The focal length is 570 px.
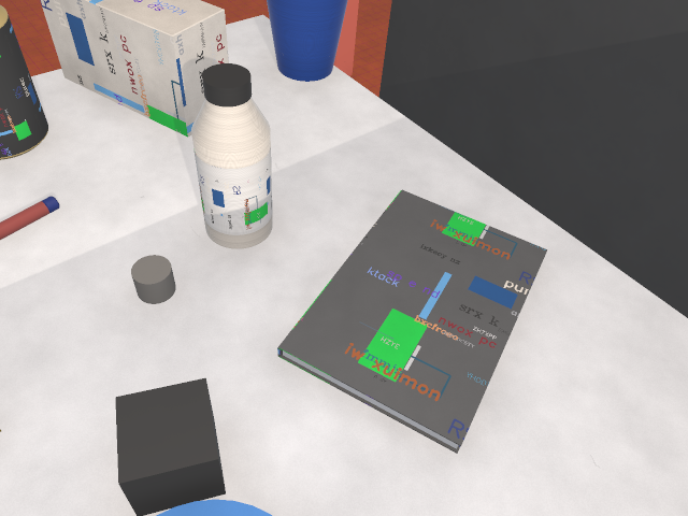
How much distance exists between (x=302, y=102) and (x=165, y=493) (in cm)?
40.2

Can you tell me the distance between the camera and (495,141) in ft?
2.63

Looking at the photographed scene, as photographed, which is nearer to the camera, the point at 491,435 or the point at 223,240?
the point at 491,435

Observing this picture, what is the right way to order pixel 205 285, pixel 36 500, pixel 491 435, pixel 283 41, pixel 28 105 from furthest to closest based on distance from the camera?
pixel 283 41, pixel 28 105, pixel 205 285, pixel 491 435, pixel 36 500

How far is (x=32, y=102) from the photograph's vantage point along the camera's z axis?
1.565ft

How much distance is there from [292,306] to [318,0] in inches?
11.92

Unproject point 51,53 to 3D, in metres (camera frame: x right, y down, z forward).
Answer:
(-0.922, -0.644, 1.793)

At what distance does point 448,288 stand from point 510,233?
9.5cm

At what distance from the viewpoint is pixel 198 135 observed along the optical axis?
37.2 centimetres

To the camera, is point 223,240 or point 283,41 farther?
point 283,41

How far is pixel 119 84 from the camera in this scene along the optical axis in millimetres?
529

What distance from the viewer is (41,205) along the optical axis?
17.15 inches

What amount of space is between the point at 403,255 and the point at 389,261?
0.043 ft

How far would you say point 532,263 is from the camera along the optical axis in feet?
1.42

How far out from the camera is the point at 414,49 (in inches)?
33.38

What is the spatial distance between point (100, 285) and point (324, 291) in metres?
0.16

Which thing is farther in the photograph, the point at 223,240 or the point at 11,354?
the point at 223,240

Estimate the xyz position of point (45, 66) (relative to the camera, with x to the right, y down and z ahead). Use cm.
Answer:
(-91.1, -58.6, 174.1)

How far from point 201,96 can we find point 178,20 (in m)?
0.07

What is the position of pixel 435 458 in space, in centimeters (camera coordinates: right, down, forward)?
(5.4, 11.8, 33.5)

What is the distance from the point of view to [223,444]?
0.33 meters

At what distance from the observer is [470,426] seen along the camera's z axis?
350 millimetres

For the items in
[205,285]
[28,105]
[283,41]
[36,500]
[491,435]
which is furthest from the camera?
[283,41]
